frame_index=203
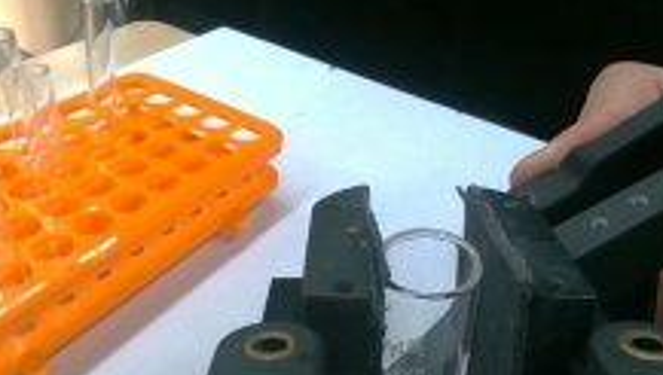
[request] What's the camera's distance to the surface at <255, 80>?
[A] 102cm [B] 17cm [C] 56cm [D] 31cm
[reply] C
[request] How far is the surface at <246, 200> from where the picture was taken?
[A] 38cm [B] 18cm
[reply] A
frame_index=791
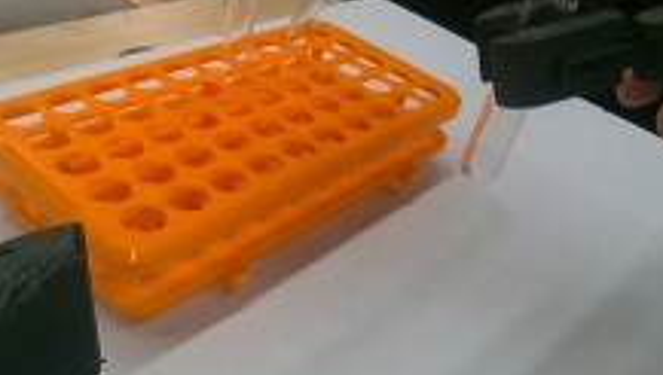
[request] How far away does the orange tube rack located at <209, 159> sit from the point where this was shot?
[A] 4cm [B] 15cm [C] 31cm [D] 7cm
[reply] C
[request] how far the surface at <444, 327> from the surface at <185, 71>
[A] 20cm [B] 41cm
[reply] A
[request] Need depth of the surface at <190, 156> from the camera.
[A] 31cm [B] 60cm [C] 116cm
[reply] A
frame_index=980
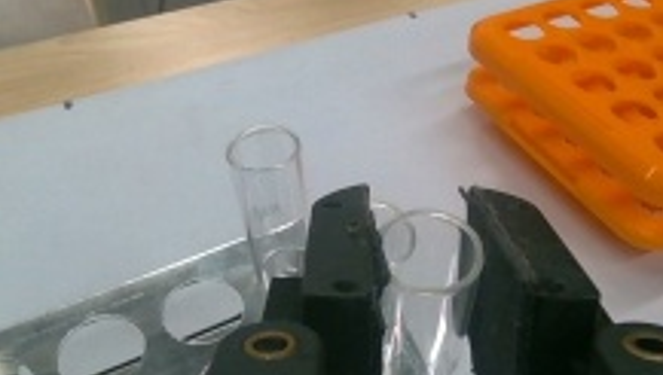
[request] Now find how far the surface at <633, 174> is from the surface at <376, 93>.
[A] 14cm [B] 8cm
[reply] A
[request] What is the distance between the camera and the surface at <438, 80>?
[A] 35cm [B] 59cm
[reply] A
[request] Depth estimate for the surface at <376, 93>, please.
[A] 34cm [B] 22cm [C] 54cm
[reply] A
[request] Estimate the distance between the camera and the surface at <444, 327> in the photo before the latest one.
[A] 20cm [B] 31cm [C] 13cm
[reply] B
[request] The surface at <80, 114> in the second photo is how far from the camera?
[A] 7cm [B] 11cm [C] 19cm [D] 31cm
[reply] D
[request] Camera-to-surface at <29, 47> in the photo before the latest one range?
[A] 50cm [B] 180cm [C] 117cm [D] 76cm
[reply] A
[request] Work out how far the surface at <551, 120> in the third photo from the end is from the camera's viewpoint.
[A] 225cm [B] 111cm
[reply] B
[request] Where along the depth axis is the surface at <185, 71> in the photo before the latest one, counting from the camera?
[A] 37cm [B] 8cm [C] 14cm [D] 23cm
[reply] A
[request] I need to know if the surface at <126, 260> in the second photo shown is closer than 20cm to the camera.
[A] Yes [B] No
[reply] B
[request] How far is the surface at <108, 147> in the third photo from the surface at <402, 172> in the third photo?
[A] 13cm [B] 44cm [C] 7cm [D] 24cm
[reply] A
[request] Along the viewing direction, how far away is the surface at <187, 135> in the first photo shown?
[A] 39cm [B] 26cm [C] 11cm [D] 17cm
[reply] A
